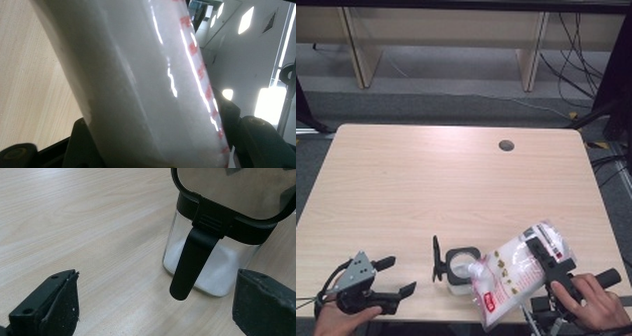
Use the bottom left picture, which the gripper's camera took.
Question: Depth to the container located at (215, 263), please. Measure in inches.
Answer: 7.2 inches

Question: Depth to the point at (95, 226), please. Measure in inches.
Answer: 10.4 inches

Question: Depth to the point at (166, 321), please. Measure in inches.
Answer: 7.1 inches

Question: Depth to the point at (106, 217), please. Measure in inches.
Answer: 11.0 inches

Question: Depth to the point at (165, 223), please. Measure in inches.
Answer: 11.5 inches

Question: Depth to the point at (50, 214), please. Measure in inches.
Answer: 10.5 inches

